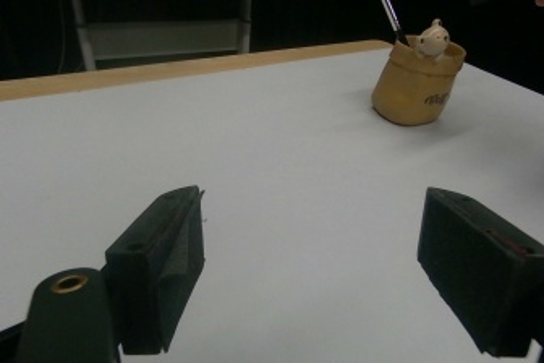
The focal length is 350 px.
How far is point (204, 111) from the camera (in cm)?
36.9
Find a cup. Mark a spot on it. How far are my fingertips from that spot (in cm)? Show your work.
Where the fingertips would meet: at (308, 218), depth: about 11.4 cm
Cup: at (410, 94), depth: about 36.9 cm
Ahead = object depth - fingertip depth = 36.9 - 11.4 = 25.5 cm
Right of the fingertips: about 12.9 cm
Down from the fingertips: about -11.3 cm
Distance = sqrt(ahead^2 + right^2 + down^2) = sqrt(25.5^2 + 12.9^2 + (-11.3)^2) = 30.7 cm
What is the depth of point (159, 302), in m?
0.070
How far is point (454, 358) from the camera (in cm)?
19.2
